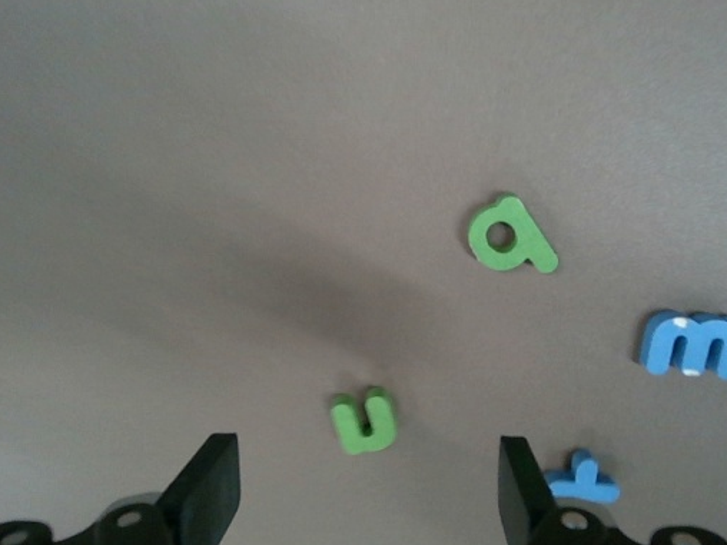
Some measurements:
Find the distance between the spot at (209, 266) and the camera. 8.5 in
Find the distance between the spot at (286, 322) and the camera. 8.7 in
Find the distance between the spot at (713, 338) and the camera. 7.8 in
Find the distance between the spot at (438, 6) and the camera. 7.1 in
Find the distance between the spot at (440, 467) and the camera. 9.2 in
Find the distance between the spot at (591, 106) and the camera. 7.3 in
